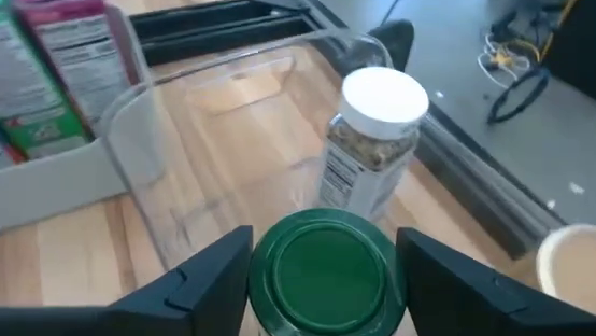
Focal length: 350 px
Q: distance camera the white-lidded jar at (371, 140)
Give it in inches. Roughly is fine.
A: 7
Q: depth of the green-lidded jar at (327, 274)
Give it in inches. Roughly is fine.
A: 4
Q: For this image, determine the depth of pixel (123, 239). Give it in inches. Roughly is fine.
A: 9
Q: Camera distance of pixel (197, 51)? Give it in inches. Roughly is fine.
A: 15
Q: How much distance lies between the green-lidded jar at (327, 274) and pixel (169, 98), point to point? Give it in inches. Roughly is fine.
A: 12
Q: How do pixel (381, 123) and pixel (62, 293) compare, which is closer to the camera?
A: pixel (381, 123)
